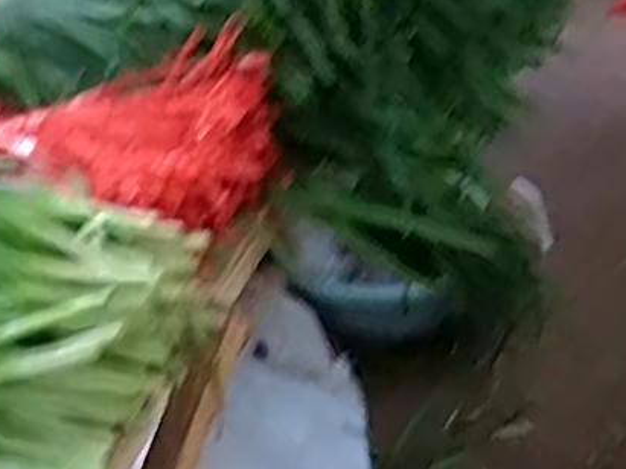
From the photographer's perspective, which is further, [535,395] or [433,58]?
[535,395]

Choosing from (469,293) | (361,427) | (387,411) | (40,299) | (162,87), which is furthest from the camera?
(387,411)

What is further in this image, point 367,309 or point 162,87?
point 367,309

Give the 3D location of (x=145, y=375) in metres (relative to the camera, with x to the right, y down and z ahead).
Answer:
(-0.075, 0.063, 0.392)

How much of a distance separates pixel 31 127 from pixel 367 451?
46.1 cm

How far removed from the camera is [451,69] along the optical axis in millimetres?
604

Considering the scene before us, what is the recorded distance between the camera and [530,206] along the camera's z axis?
1022mm

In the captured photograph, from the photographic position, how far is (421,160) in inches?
23.08

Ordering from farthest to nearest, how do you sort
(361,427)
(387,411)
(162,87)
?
(387,411) → (361,427) → (162,87)

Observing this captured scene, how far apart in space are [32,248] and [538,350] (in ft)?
2.495

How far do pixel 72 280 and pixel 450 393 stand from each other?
772mm

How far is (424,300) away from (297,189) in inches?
18.26

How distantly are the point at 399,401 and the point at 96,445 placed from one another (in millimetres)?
765

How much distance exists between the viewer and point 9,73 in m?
0.654

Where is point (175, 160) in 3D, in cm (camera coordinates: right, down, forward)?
(-8.0, -4.3, 51.3)

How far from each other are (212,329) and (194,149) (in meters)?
0.121

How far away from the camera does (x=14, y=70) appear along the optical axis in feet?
2.141

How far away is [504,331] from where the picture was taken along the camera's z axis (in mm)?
1025

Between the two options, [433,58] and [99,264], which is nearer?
[99,264]

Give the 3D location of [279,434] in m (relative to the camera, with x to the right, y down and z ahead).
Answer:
(-0.031, 0.185, 0.812)

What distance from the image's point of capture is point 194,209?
51.5 centimetres

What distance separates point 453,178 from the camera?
590 millimetres

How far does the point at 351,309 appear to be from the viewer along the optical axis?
3.391ft
